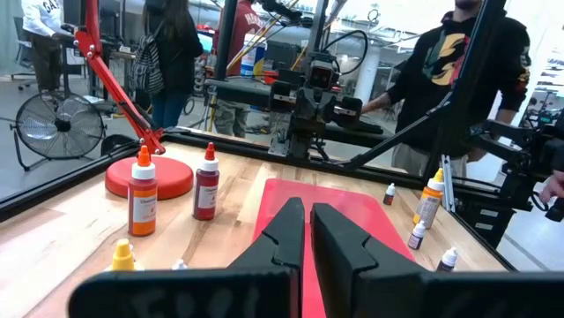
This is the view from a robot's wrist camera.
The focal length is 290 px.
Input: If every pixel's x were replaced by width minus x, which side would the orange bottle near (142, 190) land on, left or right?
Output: right
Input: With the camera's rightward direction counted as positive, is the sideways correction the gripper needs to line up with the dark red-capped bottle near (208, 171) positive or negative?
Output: negative
